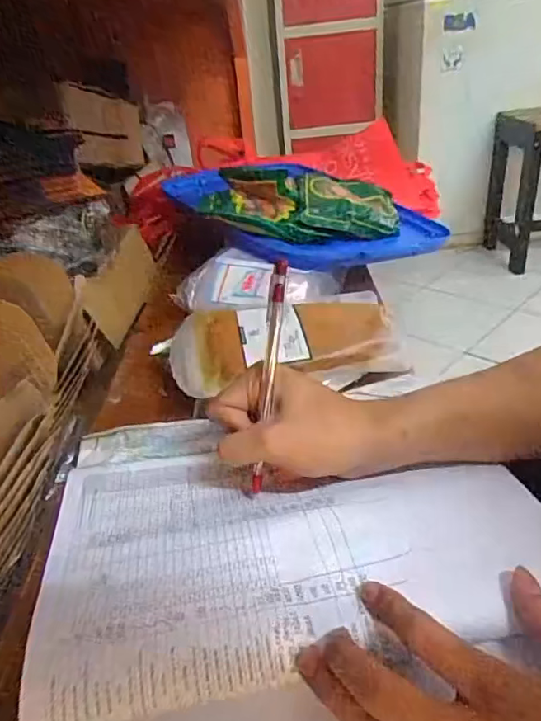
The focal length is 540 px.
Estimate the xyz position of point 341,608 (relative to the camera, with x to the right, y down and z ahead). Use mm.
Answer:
(36, 127, 275)

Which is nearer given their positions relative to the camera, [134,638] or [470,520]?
[134,638]

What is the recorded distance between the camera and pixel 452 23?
1.66 m

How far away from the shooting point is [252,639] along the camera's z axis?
10.45 inches

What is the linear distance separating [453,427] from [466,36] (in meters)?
1.78

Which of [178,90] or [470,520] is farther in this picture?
[178,90]

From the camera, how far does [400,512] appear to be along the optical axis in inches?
13.00

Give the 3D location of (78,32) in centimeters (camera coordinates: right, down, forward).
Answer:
(-42.6, -72.9, 119.7)

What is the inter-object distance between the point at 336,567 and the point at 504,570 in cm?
8.9

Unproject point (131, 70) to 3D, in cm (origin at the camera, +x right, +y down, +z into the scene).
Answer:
(-33.5, -69.9, 129.8)

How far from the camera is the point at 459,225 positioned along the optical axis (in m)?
2.13

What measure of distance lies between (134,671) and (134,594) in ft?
0.13

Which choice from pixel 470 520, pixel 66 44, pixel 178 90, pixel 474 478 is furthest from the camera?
pixel 178 90

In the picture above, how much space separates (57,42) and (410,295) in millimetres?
1205

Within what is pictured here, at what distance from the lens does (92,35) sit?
1183 millimetres

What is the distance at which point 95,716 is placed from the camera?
0.814 feet

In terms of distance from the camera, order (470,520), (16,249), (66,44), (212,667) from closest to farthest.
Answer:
(212,667), (470,520), (16,249), (66,44)

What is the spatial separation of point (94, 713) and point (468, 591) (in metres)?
0.19

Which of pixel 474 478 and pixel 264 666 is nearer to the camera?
pixel 264 666

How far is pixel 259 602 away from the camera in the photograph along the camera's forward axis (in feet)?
0.92

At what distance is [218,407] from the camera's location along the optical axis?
35.5 cm

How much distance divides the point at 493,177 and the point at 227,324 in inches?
62.80

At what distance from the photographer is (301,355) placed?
1.571 feet
